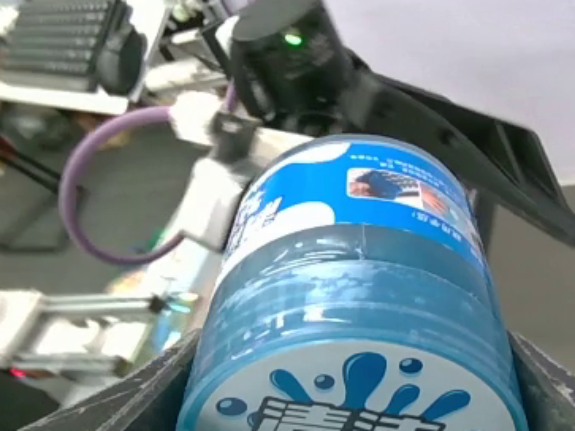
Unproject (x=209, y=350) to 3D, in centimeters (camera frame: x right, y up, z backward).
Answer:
(-1.3, -2.3, -10.5)

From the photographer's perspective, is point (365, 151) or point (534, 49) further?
point (534, 49)

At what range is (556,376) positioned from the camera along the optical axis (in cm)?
10.2

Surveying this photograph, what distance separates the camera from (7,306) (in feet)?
3.730

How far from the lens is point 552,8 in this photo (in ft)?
2.475

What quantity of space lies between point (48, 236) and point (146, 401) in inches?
116.20

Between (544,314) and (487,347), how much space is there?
0.696m

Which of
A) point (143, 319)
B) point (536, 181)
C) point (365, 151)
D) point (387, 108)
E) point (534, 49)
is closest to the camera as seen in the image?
point (365, 151)

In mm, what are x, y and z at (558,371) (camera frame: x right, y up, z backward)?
(49, -28, -106)

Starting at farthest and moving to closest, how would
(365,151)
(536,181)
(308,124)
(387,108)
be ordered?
(308,124) > (536,181) > (387,108) > (365,151)

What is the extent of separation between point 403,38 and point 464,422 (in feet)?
2.722

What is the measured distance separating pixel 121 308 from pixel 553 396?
1.020 meters

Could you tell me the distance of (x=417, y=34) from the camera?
856 millimetres

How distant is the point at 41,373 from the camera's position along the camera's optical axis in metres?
1.101

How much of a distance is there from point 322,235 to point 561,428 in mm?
52

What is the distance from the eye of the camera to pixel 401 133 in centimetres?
28.3

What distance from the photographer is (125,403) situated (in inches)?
3.85

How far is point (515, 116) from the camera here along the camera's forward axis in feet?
2.934

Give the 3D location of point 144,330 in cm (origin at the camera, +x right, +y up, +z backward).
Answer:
(-22.1, -18.2, -100.7)

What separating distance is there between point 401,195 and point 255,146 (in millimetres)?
182

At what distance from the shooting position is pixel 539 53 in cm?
80.6

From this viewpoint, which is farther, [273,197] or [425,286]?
[273,197]
